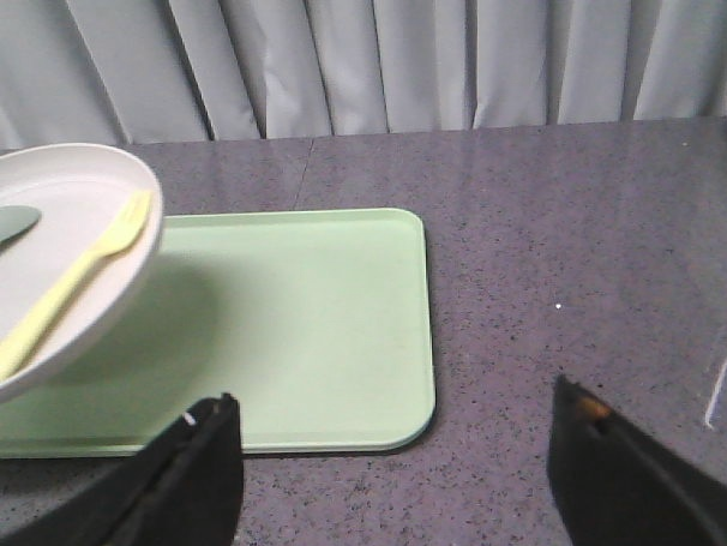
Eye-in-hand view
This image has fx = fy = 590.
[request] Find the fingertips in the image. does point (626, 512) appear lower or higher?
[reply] Lower.
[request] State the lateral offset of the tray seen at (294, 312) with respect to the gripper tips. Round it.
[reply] Left 7 cm.
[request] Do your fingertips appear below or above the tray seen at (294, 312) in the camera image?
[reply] Below.
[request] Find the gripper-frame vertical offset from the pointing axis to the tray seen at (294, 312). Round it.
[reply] Down 12 cm.
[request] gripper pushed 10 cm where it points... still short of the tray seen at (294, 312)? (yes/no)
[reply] Yes.
